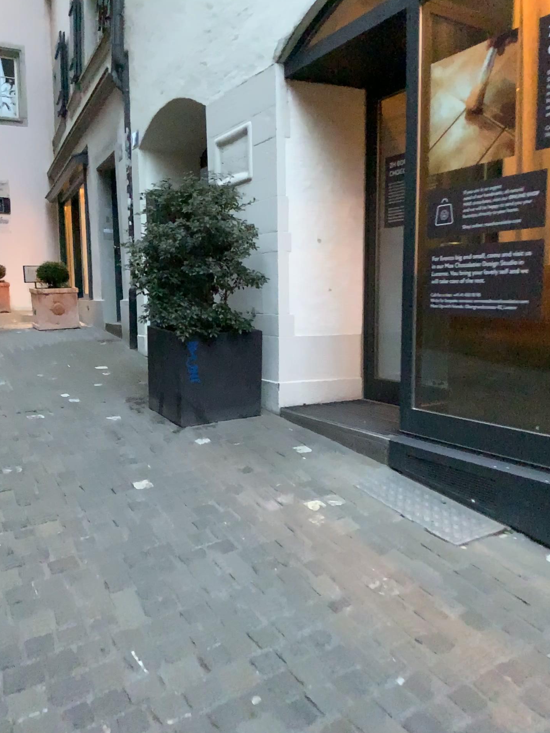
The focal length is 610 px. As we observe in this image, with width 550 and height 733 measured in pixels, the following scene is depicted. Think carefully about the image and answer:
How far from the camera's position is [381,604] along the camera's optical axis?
2.10 meters

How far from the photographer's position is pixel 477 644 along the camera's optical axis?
6.25 ft

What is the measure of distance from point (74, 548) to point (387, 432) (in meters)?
1.82

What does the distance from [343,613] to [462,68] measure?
244 centimetres

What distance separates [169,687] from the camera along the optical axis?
67.5 inches

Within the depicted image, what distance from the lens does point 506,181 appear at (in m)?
2.66

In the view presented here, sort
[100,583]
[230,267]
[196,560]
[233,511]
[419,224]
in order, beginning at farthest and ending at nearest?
[230,267]
[419,224]
[233,511]
[196,560]
[100,583]

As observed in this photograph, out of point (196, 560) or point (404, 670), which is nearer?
point (404, 670)

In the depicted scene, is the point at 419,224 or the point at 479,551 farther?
the point at 419,224

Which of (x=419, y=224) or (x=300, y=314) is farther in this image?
(x=300, y=314)

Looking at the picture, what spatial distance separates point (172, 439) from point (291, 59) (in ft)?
8.28

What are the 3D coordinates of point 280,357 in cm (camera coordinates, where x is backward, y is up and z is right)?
(-427, 6, 3)

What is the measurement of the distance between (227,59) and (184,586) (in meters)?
3.78

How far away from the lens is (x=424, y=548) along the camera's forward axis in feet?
8.06

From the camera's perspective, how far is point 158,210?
388 centimetres

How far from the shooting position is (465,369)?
2.99 meters

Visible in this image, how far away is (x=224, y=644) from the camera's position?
1.89 m

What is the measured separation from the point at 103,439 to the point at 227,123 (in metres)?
2.51

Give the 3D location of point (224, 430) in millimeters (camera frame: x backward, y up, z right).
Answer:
(-3896, -404, -317)

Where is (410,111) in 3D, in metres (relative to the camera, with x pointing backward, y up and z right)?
(-3.12, 1.30, 0.69)

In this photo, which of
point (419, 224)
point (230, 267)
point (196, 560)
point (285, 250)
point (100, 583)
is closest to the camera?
point (100, 583)

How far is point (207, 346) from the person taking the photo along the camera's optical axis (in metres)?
3.99

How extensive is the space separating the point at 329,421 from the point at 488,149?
1834 mm
